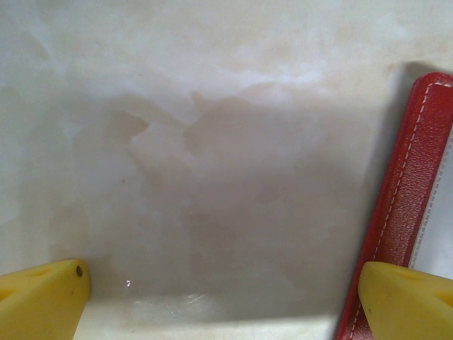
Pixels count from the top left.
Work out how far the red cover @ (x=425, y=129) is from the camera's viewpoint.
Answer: 0.084 m
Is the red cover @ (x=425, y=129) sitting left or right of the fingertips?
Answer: right
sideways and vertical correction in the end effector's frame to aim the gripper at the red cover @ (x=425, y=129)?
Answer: right 0.062 m, up 0.047 m
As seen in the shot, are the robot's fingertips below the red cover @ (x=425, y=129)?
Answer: yes
